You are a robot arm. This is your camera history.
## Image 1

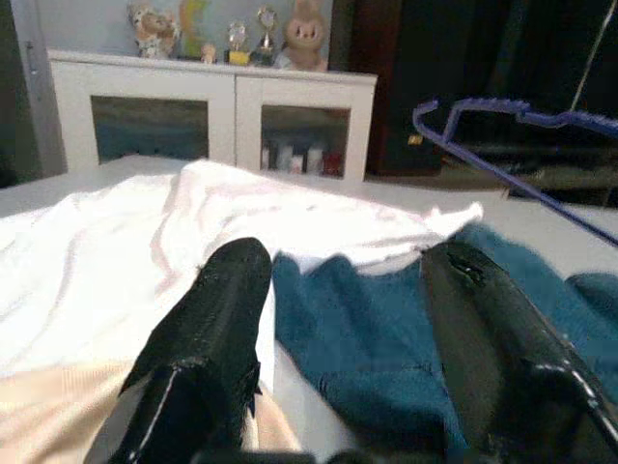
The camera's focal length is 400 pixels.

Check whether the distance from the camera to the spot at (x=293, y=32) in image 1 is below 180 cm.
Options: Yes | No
Yes
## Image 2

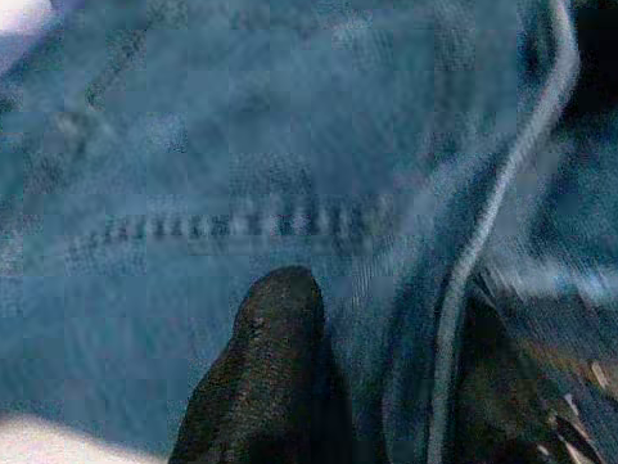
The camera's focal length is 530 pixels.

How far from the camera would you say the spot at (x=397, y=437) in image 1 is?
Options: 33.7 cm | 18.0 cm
18.0 cm
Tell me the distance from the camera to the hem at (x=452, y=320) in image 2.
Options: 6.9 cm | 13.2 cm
6.9 cm
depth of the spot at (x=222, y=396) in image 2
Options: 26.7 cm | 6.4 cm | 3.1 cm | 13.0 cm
6.4 cm
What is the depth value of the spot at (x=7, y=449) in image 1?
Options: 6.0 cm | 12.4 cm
12.4 cm
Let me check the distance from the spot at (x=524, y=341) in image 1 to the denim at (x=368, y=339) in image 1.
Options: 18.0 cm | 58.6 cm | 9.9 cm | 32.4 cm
18.0 cm
